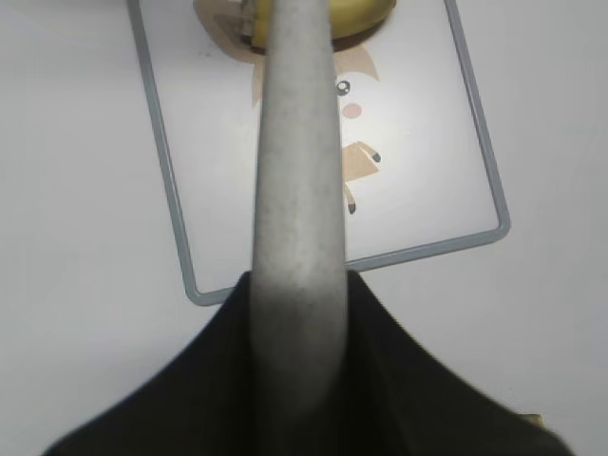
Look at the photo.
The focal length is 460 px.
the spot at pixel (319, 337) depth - 8.5 cm
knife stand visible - false
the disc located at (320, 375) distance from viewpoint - not in this picture
